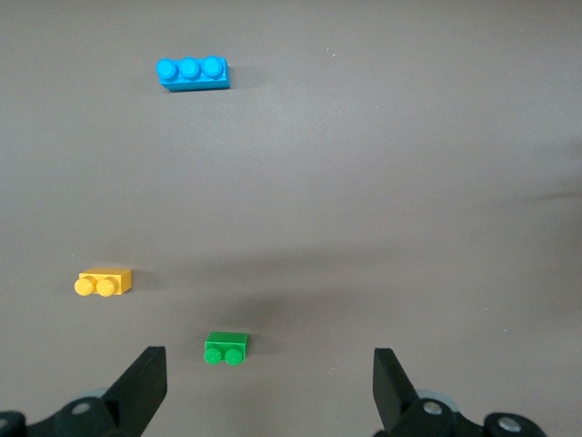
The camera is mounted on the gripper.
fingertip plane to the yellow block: 35 cm
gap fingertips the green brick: 41 cm
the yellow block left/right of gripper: Left
